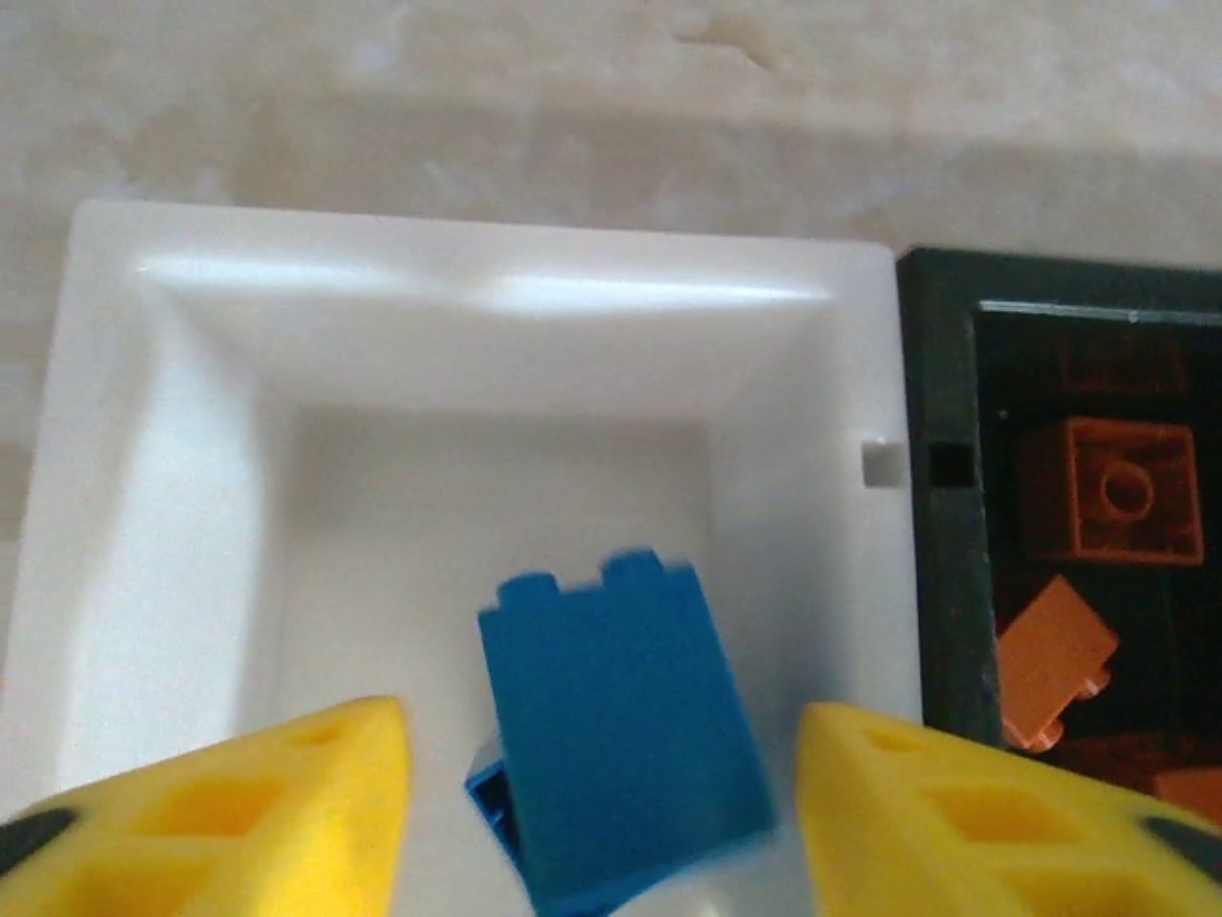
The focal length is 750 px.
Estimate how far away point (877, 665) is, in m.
0.104
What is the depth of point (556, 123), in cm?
19.9
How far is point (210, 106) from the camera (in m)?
0.190
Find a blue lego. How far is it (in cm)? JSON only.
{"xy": [634, 768], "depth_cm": 10.2}
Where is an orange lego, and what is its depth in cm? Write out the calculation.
Location: (1104, 486)
Edge pixels: (1111, 421), (1111, 560)
Apparent size = 560 - 421 = 139 px
Actual size ≈ 3.2 cm
Depth = focal length × actual size / apparent size = 750 × 3.2 / 139 = 17.3 cm
